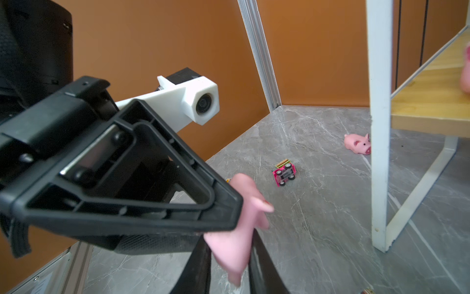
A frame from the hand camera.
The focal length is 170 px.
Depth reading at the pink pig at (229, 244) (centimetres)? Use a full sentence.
Measured from the camera, the pink pig at (229, 244) is 7.6 centimetres away.
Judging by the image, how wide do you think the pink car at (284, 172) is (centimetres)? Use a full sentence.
To grasp the pink car at (284, 172), the gripper must open about 4.6 centimetres.
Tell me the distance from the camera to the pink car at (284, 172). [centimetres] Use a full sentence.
Measured from the camera, the pink car at (284, 172) is 31.9 centimetres away.
